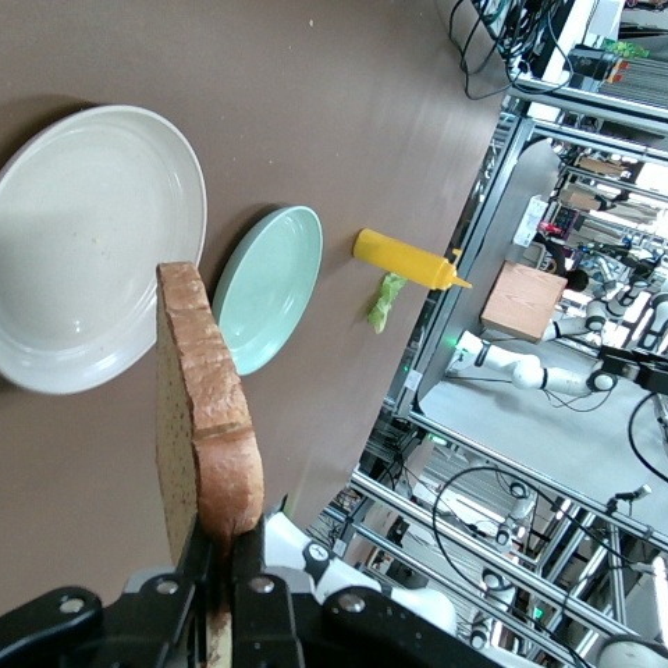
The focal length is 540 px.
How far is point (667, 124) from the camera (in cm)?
117.8
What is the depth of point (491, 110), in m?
1.276
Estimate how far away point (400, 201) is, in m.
0.965
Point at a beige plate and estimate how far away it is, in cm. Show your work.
Pixel: (61, 265)
Edge pixels: (6, 379), (157, 115)
Apparent span = √((157 − 6)² + (379 − 115)²) = 304 px
Real span ≈ 20.1 cm
Depth = focal length × real span / apparent span = 540 × 20.1 / 304 = 35.7 cm
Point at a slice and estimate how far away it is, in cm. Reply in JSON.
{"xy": [201, 418], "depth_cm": 15.4}
